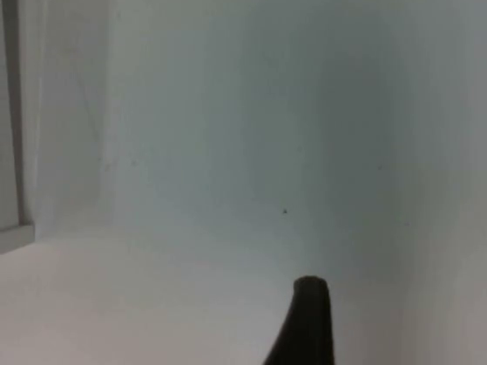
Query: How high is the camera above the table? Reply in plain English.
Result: The camera is at 32.1 cm.
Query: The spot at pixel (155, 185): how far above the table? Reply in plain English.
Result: It's 0.0 cm up.
